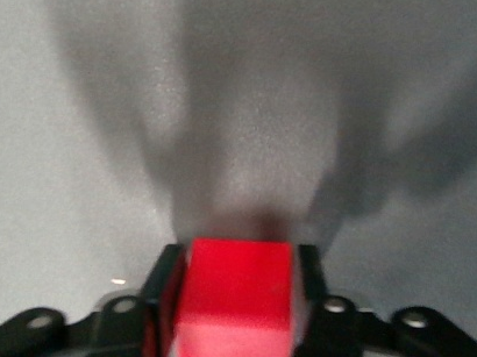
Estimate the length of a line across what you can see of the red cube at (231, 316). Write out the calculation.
Physical size ≈ 3.4 cm
Edges: (176, 316), (292, 316)
Apparent size = 292 - 176 = 116 px
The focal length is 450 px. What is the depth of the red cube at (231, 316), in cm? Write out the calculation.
Depth = focal length · physical size / apparent size = 450 · 3.4 / 116 = 13.2 cm
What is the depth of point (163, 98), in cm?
12.9
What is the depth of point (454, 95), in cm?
12.7
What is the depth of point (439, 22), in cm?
11.7
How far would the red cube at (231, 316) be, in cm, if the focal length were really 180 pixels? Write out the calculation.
Depth = focal length · physical size / apparent size = 180 · 3.4 / 116 = 5.3 cm
